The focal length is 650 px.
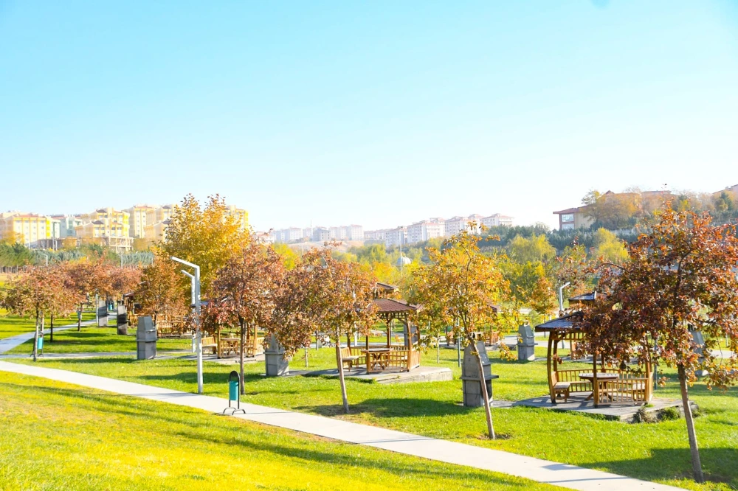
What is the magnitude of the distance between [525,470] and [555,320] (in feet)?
22.2

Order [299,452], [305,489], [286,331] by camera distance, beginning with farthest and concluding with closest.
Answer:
[286,331]
[299,452]
[305,489]

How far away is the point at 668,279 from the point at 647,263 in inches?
17.5

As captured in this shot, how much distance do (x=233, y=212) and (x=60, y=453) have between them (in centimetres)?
3043

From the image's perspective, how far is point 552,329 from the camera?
1639 centimetres

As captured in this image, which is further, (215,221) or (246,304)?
(215,221)

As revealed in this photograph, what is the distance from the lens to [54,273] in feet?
96.0

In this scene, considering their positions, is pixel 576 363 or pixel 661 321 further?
pixel 576 363

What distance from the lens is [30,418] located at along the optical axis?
514 inches

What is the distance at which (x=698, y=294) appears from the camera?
1034 cm

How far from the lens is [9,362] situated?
2580cm

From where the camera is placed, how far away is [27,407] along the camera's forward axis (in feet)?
47.3

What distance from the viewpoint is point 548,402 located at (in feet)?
54.3

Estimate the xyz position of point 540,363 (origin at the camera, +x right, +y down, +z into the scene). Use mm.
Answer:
(7469, 5124, 28344)

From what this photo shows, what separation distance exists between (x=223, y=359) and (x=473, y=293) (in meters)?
16.9

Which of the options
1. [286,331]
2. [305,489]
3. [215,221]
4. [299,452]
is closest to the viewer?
[305,489]

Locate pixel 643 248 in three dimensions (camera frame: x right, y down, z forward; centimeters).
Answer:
(463, 6, 1099)

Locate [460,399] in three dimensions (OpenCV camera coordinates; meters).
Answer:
(2.43, 4.09, 17.22)

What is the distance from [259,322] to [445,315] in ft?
23.6

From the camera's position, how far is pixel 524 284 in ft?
147

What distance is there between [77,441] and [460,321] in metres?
7.54

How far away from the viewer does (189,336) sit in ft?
132
